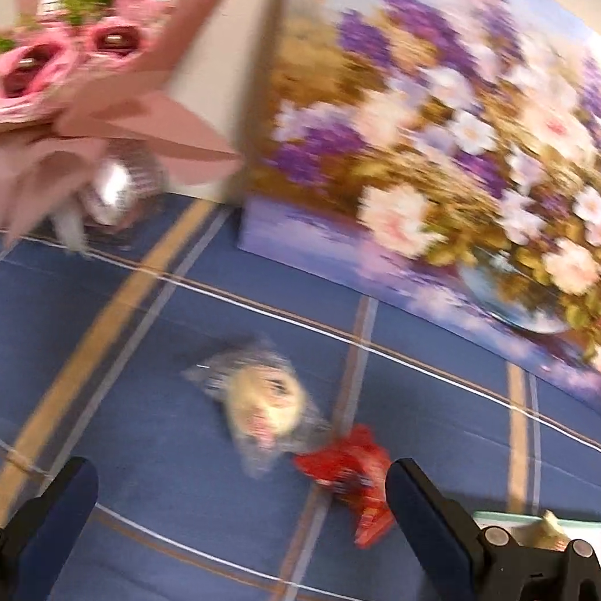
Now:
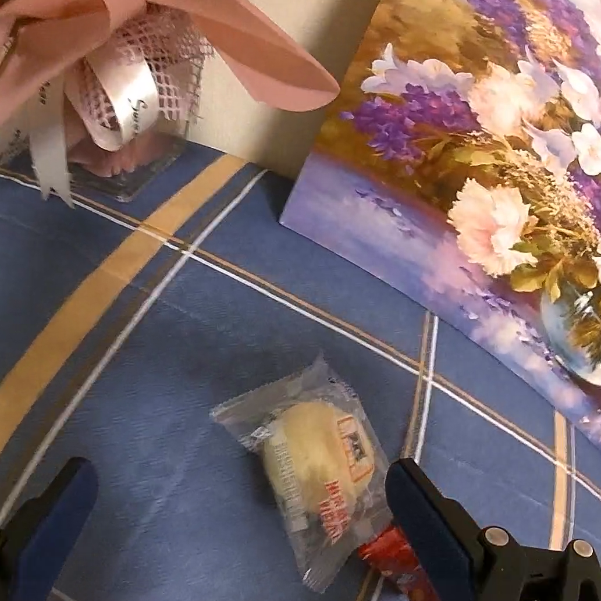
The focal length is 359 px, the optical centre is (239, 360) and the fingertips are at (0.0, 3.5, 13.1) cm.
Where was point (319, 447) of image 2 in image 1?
[253, 389]
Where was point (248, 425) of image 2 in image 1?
[209, 381]
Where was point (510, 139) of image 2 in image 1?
[394, 147]
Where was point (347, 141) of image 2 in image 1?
[272, 180]
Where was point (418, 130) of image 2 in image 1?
[321, 160]
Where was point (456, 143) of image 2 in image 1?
[352, 163]
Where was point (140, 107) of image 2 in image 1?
[123, 195]
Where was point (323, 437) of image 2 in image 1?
[255, 383]
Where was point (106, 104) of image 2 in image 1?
[102, 195]
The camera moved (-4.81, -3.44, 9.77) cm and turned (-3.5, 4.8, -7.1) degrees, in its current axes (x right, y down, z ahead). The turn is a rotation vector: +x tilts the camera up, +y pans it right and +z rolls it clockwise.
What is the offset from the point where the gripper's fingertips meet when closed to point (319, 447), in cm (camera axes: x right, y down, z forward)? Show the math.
In image 1: (253, 389)
Lens distortion: small
Corrected for the turn = (253, 389) rotated by (3.5, -4.8, 7.1) degrees = (221, 367)
Parallax in x = 221 − 319 = -98 px
Pixels from centre = 221 − 239 = -18 px
Depth = (focal length × move right − pixels from centre × move ahead) ÷ parallax = (359 × (-4.81) − (-18) × 9.77) ÷ (-98) = (-1726.79 − (-175.86)) ÷ (-98) = -1550.93 ÷ (-98) = 15.8 cm
Right of the camera ≈ 3.7 cm
Down from the camera ≈ 4.0 cm
From the fingertips = (right, down, depth) − fingertips = (3.7, 4.0, 15.8) − (0.0, 3.5, 13.1) = (3.7, 0.5, 2.7) cm
Would the fingertips close on that exact spot? no
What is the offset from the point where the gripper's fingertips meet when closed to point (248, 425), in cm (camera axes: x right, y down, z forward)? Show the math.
In image 1: (209, 381)
Lens distortion: small
Corrected for the turn = (209, 381) rotated by (3.5, -4.8, 7.1) degrees = (178, 353)
Parallax in y = 353 − 425 = -72 px
Pixels from centre = 353 − 360 = -7 px
Depth = (focal length × move down − pixels from centre × move ahead) ÷ parallax = (359 × (-3.44) − (-7) × 9.77) ÷ (-72) = (-1234.96 − (-68.39)) ÷ (-72) = -1166.57 ÷ (-72) = 16.2 cm
Right of the camera = (x − centre x) × depth ÷ focal length = (248 − 239) × 16.2 ÷ 359 = 0.4 cm
Down from the camera = (y − centre y) × depth ÷ focal length = (425 − 360) × 16.2 ÷ 359 = 2.9 cm
From the fingertips = (right, down, depth) − fingertips = (0.4, 2.9, 16.2) − (0.0, 3.5, 13.1) = (0.4, -0.6, 3.1) cm
Would the fingertips close on that exact spot? no
